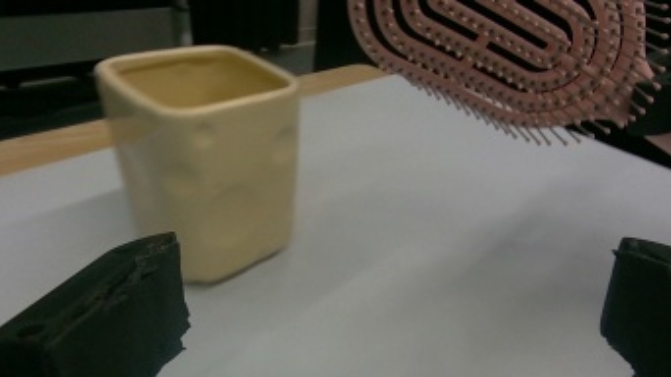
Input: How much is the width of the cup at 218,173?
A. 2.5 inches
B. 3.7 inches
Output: B. 3.7 inches
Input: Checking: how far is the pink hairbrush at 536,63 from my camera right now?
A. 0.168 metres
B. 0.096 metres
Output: A. 0.168 metres
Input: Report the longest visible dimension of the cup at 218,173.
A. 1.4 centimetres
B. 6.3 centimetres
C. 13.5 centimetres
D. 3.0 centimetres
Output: C. 13.5 centimetres
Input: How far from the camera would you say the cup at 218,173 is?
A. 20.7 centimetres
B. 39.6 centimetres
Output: A. 20.7 centimetres
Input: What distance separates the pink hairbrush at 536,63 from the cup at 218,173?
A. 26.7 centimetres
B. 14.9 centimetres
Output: B. 14.9 centimetres
